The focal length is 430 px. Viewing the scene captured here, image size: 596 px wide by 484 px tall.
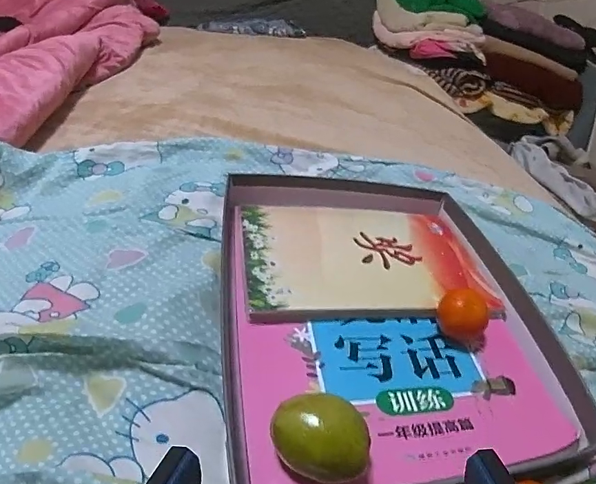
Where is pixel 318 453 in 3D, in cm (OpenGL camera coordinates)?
(0.8, -9.2, -16.9)

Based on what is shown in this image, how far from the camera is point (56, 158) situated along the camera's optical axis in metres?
0.409

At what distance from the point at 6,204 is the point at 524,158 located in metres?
1.540

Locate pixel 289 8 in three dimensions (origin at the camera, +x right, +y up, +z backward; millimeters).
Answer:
(-63, 1087, -1747)

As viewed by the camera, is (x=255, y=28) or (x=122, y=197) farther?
(x=255, y=28)

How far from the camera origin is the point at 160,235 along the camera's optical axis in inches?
13.05

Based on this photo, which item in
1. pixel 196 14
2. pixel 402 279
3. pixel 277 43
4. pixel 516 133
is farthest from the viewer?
pixel 196 14

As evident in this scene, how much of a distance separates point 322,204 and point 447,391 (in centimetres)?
21.5

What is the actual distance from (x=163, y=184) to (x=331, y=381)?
0.273 meters

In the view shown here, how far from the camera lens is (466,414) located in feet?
0.753

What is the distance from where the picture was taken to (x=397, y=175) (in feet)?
1.673

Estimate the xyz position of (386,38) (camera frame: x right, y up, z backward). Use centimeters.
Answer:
(36.0, 93.3, -172.5)

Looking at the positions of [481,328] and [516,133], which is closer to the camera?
[481,328]

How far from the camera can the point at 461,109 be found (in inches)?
58.84

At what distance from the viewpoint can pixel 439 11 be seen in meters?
1.479

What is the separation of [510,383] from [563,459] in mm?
79

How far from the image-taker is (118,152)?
1.435ft

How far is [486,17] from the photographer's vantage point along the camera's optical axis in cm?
148.7

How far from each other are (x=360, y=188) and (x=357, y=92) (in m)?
0.549

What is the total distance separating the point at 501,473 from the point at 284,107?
2.258ft

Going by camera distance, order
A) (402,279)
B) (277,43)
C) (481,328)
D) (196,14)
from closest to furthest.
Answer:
(481,328) < (402,279) < (277,43) < (196,14)

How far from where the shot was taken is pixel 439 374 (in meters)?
0.257

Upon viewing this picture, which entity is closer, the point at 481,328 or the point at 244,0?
the point at 481,328
